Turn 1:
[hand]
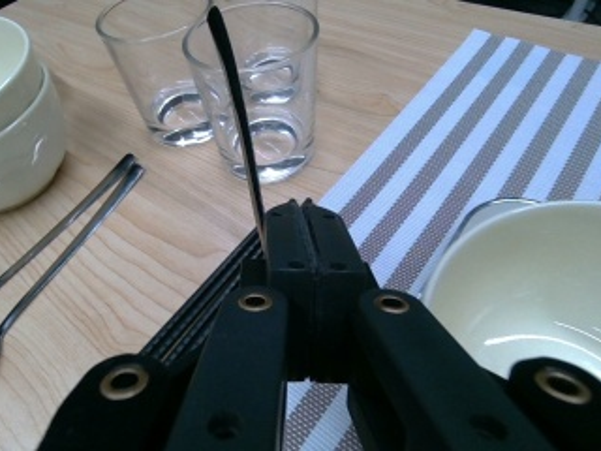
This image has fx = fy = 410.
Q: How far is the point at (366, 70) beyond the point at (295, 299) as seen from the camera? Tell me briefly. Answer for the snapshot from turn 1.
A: Something like 24.8 cm.
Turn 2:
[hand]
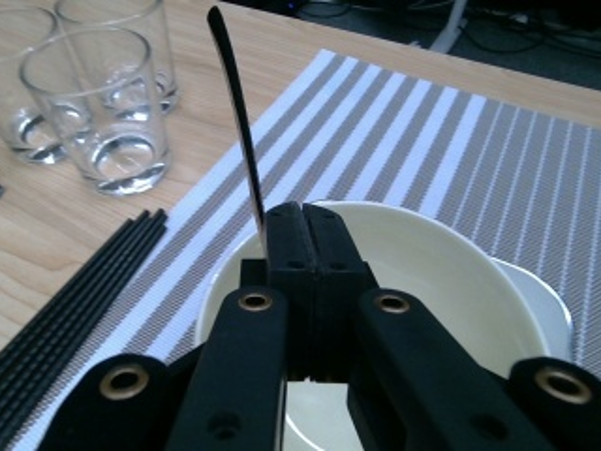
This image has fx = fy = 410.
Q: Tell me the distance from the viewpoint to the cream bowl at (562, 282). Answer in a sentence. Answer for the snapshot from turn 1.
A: I'd estimate 16.8 cm.
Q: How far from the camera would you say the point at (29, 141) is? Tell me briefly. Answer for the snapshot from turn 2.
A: About 27.4 cm.
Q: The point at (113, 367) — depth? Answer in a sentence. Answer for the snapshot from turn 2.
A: Its depth is about 5.9 cm.
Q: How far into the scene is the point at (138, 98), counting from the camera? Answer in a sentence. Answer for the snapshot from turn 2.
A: The point at (138, 98) sits about 22.5 cm away.
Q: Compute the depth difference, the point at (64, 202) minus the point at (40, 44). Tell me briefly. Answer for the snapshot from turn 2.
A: About 3.6 cm further away.
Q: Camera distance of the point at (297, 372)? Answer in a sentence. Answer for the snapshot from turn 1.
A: The depth is 8.4 cm.
